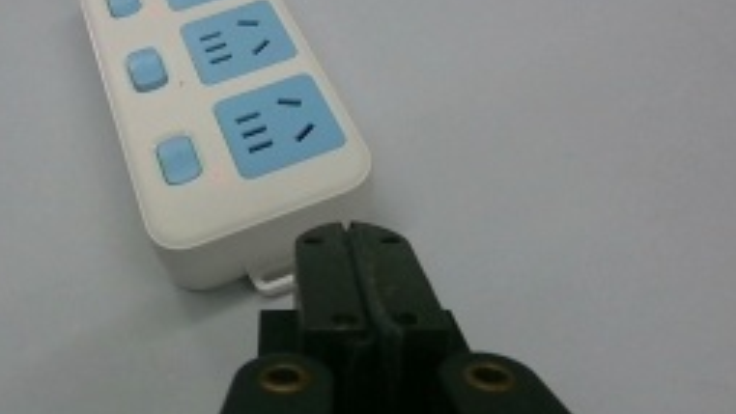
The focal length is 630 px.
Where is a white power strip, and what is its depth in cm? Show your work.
Location: (247, 151)
Endpoints: (120, 132), (324, 73)
Size in pixels = sqrt((324 - 120)^2 + (132 - 73)^2) = 212 px
Actual size ≈ 6.9 cm
Distance from the camera = focal length * actual size / size in pixels = 630 * 6.9 / 212 = 20.5 cm
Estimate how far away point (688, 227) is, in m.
0.20
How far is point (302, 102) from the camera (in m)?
0.20
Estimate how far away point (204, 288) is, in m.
0.20
